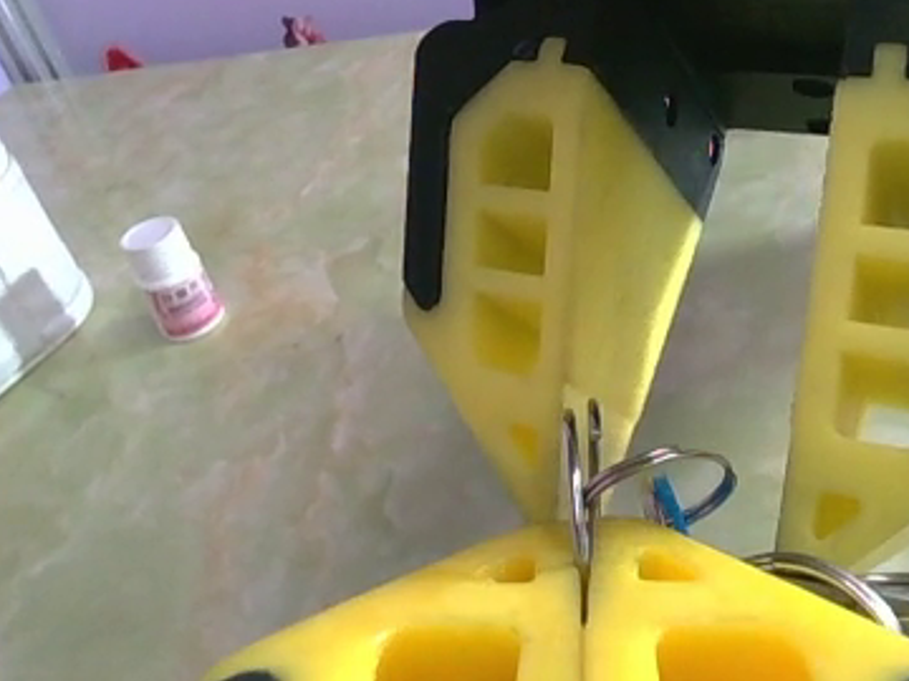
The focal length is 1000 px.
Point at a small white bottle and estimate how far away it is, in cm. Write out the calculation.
Position in the image: (165, 266)
Endpoints: (144, 223), (200, 334)
Apparent span = sqrt((200 - 144)^2 + (334 - 223)^2) = 124 px
Actual span ≈ 5.5 cm
Depth = focal length * actual span / apparent span = 1000 * 5.5 / 124 = 44.4 cm
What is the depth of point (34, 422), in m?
0.415
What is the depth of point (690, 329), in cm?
37.8
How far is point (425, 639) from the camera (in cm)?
7.1
